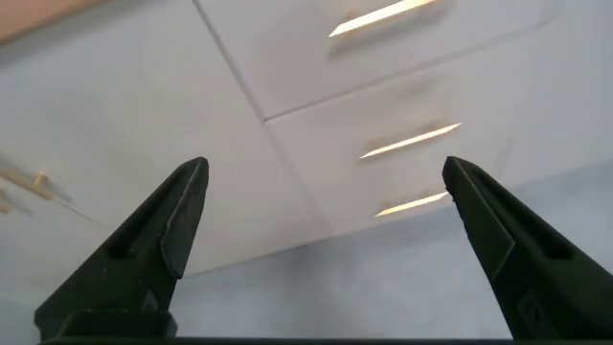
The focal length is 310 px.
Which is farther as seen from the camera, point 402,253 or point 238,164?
point 402,253

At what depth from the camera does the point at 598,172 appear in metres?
0.79

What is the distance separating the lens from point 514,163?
0.67m

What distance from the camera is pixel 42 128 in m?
0.41

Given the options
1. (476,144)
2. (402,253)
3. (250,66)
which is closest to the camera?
(250,66)

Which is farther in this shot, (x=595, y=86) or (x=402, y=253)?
(x=402, y=253)

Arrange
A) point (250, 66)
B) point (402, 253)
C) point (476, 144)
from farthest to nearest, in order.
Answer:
1. point (402, 253)
2. point (476, 144)
3. point (250, 66)

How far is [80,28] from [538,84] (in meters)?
0.64

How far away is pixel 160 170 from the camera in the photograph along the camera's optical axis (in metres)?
0.51

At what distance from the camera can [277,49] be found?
0.38m

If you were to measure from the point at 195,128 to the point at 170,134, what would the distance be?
0.04 m

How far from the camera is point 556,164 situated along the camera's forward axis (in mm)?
703

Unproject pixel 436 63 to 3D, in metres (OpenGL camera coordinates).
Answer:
(0.184, 0.152, -0.437)

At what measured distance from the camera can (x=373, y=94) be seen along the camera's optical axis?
0.46 metres

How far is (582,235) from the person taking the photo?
721 millimetres

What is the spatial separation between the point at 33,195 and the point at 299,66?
0.49m

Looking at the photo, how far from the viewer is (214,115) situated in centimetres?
43.5

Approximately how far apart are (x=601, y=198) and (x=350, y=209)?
61.7 centimetres

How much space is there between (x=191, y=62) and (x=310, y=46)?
0.15m

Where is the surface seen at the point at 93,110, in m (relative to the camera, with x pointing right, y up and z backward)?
(-0.272, 0.079, -0.400)

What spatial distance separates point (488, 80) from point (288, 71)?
311 mm

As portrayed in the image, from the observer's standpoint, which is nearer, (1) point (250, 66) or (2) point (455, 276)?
(1) point (250, 66)

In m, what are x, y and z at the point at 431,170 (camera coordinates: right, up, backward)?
(0.258, 0.004, -0.639)
